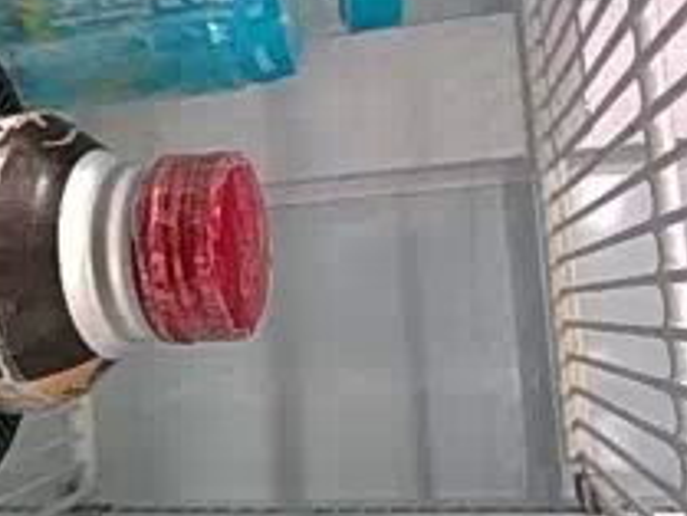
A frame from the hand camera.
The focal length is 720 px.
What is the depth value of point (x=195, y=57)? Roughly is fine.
about 28 cm

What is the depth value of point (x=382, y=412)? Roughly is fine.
about 43 cm

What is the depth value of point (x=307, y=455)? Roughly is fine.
about 43 cm

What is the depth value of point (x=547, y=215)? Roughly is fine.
about 40 cm

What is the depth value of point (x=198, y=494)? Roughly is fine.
about 43 cm

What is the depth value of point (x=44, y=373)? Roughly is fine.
about 13 cm

